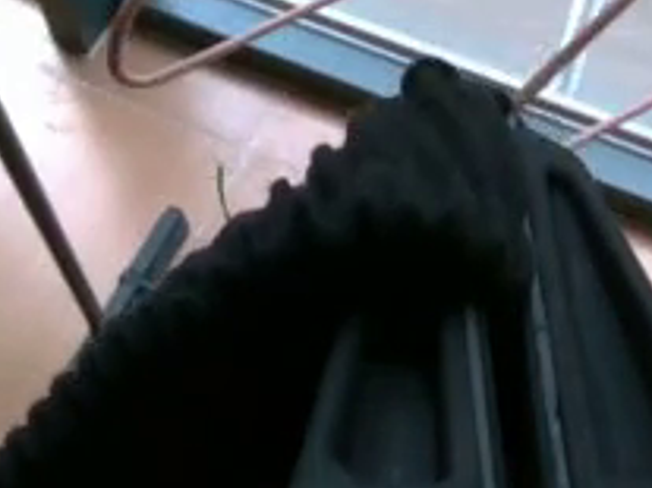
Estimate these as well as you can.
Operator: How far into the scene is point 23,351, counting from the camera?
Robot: 124 cm or so.
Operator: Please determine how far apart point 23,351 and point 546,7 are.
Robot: It comes to 79 cm.
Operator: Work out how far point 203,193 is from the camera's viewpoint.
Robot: The depth is 133 cm.
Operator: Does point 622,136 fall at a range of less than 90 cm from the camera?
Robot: no
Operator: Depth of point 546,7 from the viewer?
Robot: It's roughly 133 cm from the lens.
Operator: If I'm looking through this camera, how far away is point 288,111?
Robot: 139 cm or so.
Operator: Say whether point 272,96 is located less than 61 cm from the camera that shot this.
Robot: no
